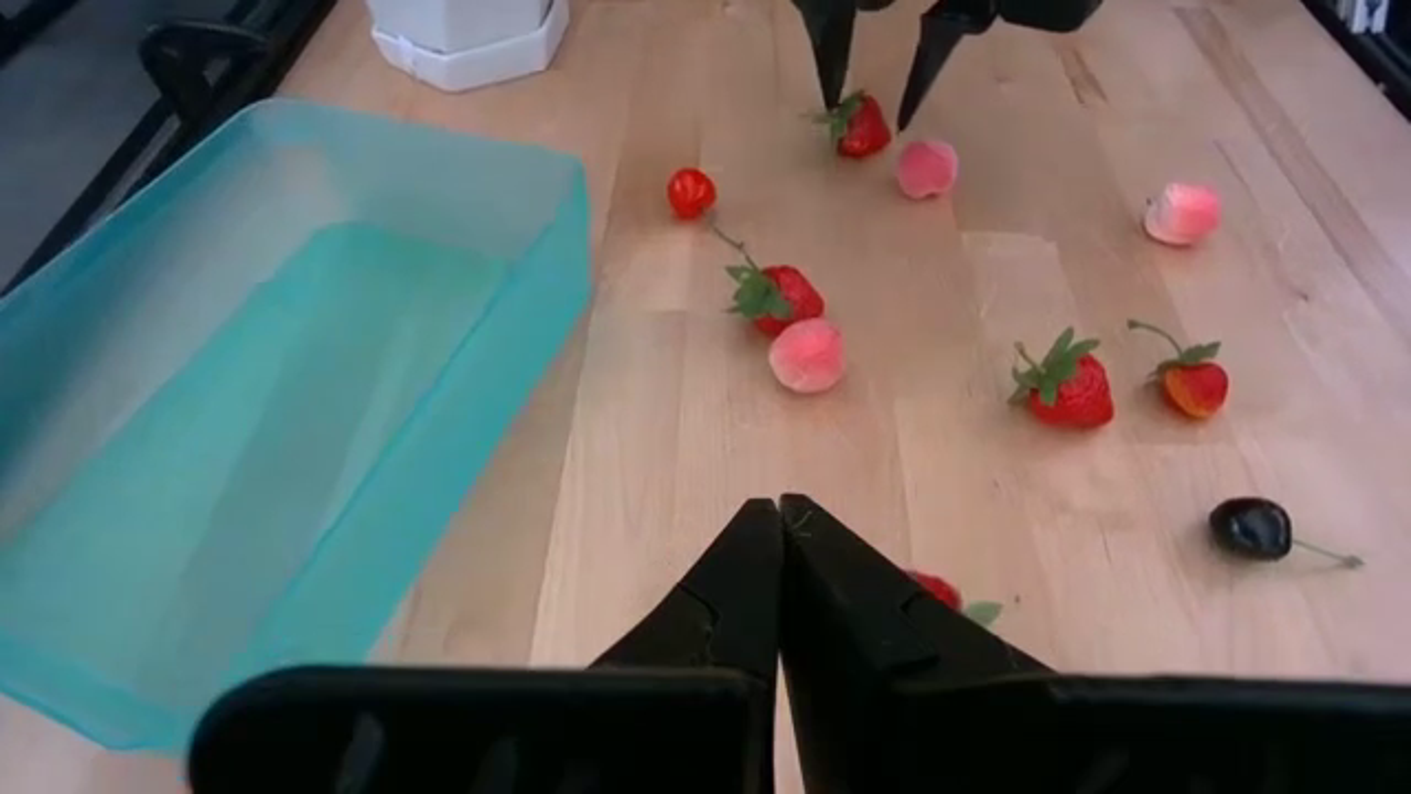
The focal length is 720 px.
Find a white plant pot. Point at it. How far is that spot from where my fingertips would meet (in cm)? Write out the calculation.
Where the fingertips would meet: pixel (778, 529), depth: about 11.0 cm
White plant pot: pixel (468, 45), depth: about 44.9 cm
Ahead = object depth - fingertip depth = 44.9 - 11.0 = 33.9 cm
Right of the fingertips: about -16.4 cm
Down from the fingertips: about -24.6 cm
Total distance = sqrt(ahead^2 + right^2 + down^2) = sqrt(33.9^2 + (-16.4)^2 + (-24.6)^2) = 45.0 cm
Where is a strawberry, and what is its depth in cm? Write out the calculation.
Location: (1065, 389)
Edges: (1013, 377), (1105, 377)
Span in pixels = 1105 - 1013 = 92 px
Physical span: about 3.7 cm
Distance from the camera = focal length * physical span / span in pixels = 720 * 3.7 / 92 = 29.0 cm
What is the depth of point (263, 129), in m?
0.35
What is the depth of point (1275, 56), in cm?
47.1
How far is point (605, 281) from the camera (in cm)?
36.5
